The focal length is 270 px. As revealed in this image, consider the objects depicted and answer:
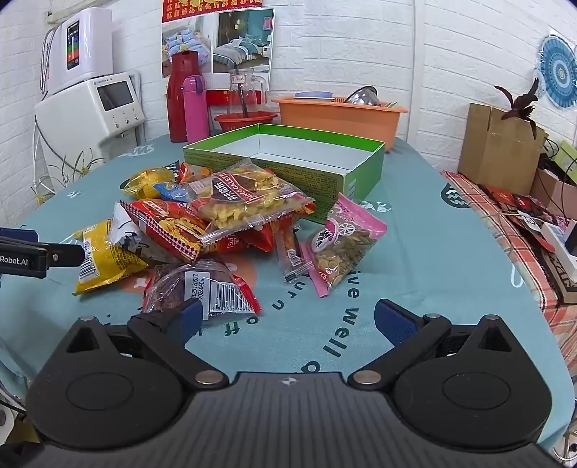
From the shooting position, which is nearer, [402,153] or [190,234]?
[190,234]

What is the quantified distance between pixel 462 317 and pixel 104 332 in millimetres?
248

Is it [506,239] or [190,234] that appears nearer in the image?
[190,234]

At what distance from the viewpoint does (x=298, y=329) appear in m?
0.196

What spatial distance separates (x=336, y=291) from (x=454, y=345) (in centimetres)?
15.7

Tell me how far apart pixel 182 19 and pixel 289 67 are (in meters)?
0.414

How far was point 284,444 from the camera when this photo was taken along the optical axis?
37 millimetres

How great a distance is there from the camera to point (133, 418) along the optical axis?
3.7 cm

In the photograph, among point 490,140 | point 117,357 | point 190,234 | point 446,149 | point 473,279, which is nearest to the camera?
point 117,357

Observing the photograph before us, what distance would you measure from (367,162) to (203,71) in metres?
0.683

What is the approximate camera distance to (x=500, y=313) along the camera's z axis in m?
0.189

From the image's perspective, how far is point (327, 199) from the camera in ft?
0.989

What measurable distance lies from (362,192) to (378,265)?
0.136 m

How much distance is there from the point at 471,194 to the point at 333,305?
0.618 meters

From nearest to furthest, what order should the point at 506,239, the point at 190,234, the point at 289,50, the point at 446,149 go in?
1. the point at 190,234
2. the point at 506,239
3. the point at 289,50
4. the point at 446,149

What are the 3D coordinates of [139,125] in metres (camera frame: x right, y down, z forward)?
(-0.575, -0.411, 0.838)

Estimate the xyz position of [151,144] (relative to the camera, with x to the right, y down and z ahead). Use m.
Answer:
(-0.448, -0.290, 0.746)

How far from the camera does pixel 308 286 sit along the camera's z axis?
23.5 cm

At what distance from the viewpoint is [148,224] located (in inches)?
7.78

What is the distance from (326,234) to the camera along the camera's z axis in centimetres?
22.7

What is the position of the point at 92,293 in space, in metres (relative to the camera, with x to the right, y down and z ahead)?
(-0.201, 0.060, 0.212)

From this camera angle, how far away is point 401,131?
764 millimetres

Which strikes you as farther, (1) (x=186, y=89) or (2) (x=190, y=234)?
(1) (x=186, y=89)
